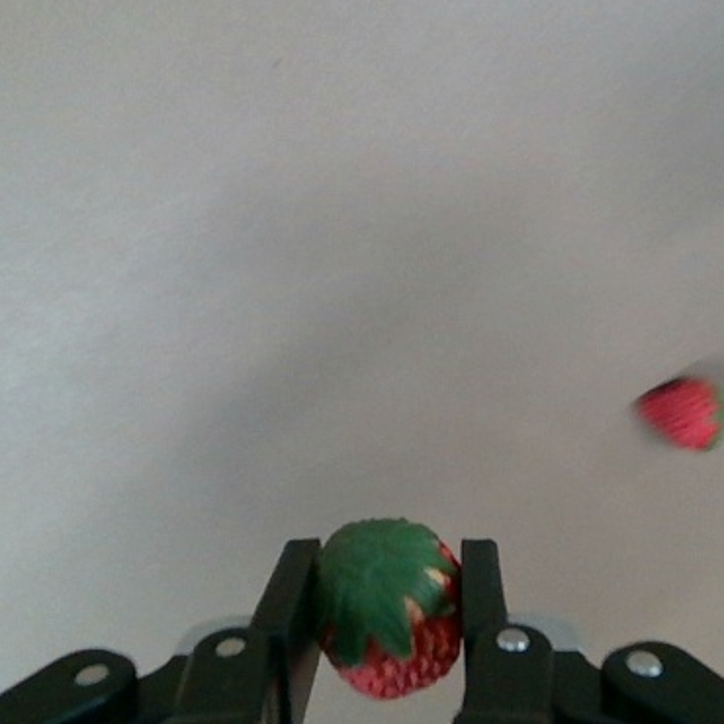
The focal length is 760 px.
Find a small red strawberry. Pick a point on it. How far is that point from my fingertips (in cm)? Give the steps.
Where the fingertips would meet: pixel (391, 576), depth ≈ 16.4 cm
Small red strawberry: pixel (386, 582), depth ≈ 13.7 cm
Ahead = object depth − fingertip depth = 13.7 − 16.4 = -2.7 cm
Right of the fingertips ≈ 0.1 cm
Down from the fingertips ≈ -0.9 cm
Straight-line distance = √(ahead² + right² + down²) = √((-2.7)² + 0.1² + (-0.9)²) = 2.8 cm
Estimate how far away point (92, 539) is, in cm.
36.7
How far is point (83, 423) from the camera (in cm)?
34.7
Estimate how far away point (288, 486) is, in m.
0.356
